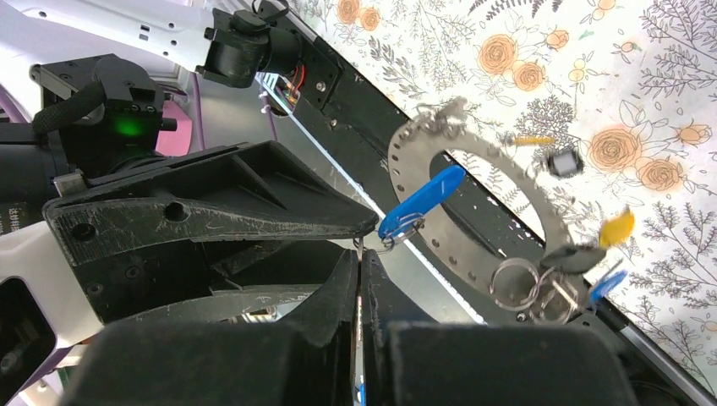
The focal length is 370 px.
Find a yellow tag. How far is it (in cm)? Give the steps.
Pixel: (618, 227)
Endpoints: (609, 220), (624, 242)
Size in the image = √((624 - 609)² + (242 - 220)²) = 27 px
Real size ≈ 2.4 cm
Distance = focal length · real size / size in the image = 370 · 2.4 / 27 = 32.9 cm
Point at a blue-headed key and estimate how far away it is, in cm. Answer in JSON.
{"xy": [436, 190], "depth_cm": 17.2}
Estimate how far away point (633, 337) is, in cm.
35.4
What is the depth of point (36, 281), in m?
0.147
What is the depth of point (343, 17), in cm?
49.1
